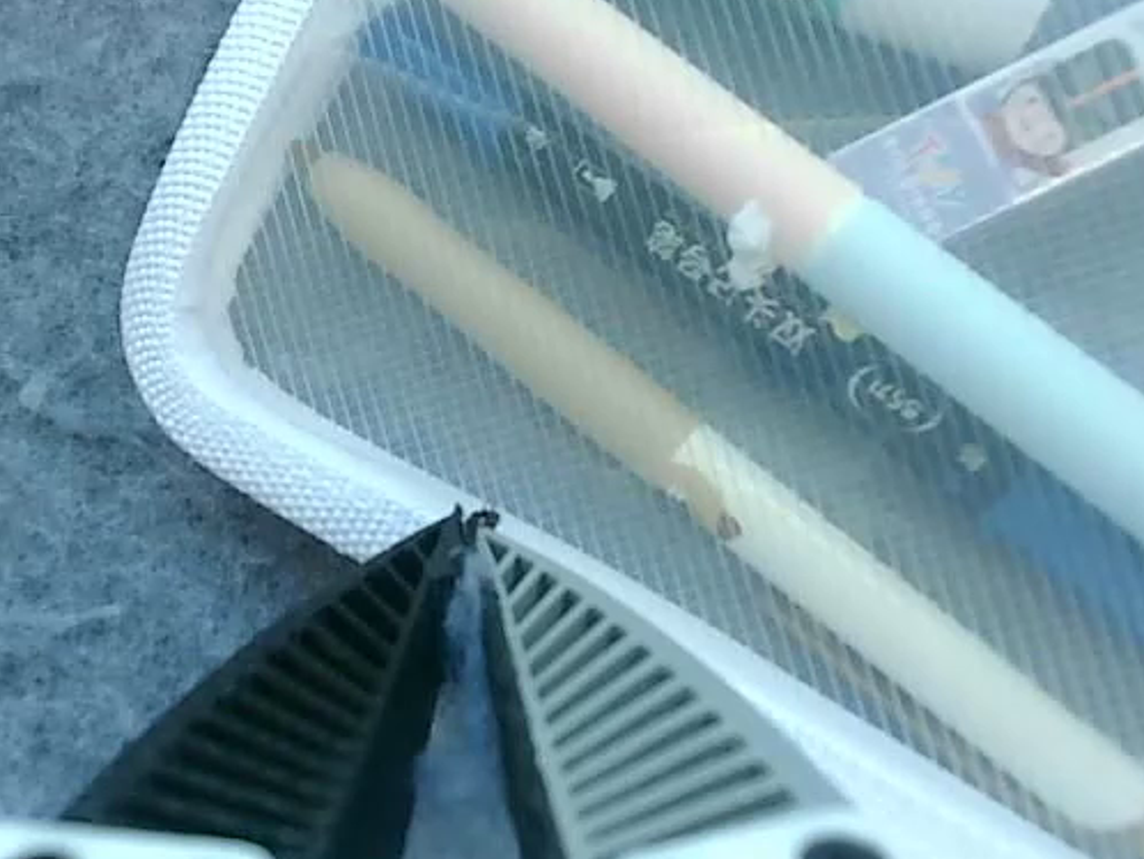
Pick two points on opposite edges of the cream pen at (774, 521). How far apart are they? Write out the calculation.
Physical span ≈ 1.1 cm
Opposite edges: (745, 559), (796, 494)
Span in the image = √((796 - 745)² + (559 - 494)²) = 83 px
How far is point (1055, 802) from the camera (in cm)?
12.4
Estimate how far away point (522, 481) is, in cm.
14.1
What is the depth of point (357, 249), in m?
0.148
